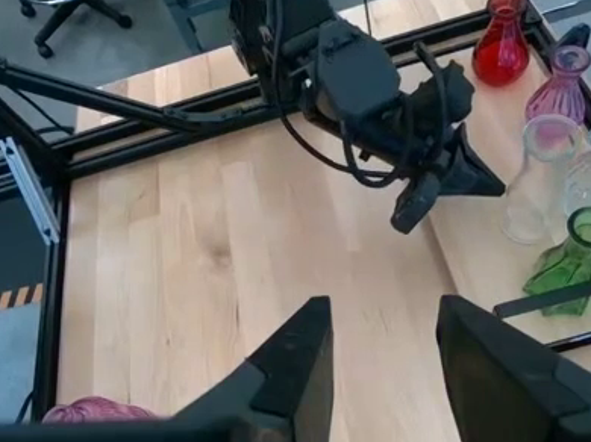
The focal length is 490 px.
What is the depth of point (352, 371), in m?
0.53
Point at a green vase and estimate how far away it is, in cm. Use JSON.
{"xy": [567, 262], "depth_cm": 41.3}
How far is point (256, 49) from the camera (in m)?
0.57
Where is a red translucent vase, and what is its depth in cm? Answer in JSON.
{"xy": [500, 56], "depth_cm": 59.2}
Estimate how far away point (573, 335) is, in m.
0.46
